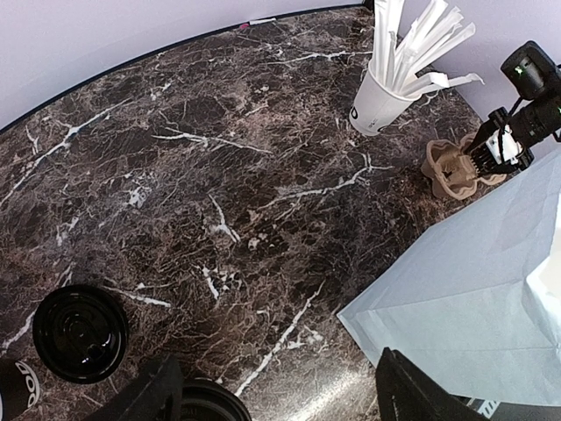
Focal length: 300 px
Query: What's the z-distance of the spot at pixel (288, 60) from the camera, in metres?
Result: The spot at pixel (288, 60) is at a depth of 0.50 metres.
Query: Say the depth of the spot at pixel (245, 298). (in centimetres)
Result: From the viewpoint of this photo, the spot at pixel (245, 298) is 34 centimetres away.
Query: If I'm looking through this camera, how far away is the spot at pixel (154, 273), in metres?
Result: The distance from the camera to the spot at pixel (154, 273) is 0.33 metres.
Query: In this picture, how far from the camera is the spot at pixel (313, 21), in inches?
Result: The z-distance from the camera to the spot at pixel (313, 21) is 22 inches.
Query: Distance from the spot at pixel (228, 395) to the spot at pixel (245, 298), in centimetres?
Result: As the crow flies, the spot at pixel (245, 298) to the spot at pixel (228, 395) is 14 centimetres.
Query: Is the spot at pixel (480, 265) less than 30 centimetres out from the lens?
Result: Yes
